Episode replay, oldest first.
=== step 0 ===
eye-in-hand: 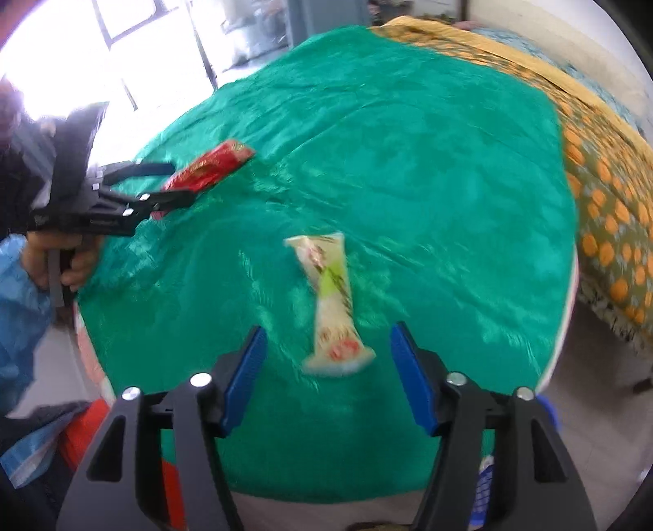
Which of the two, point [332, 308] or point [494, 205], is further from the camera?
Point [494, 205] is the farther one.
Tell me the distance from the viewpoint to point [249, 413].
I'd say 5.2 inches.
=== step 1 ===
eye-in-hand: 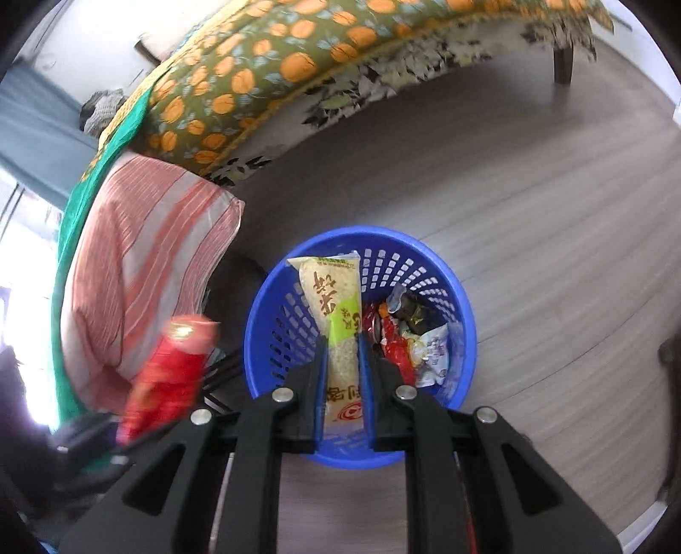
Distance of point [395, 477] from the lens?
Maybe 16.0 inches.
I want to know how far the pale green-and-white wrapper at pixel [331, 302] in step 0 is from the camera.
About 5.6 inches.
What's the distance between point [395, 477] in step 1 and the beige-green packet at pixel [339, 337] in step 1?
The distance is about 18.8 inches.
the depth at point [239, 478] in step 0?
Its depth is about 4.3 inches.
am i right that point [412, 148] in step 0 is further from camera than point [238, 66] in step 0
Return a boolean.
false
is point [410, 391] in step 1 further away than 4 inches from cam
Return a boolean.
false
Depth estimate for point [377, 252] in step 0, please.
Depth: 6.9 inches.
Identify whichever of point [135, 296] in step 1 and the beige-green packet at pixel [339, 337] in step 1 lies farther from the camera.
I think point [135, 296] in step 1.
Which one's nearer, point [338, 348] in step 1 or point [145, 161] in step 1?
Point [338, 348] in step 1 is the nearer one.
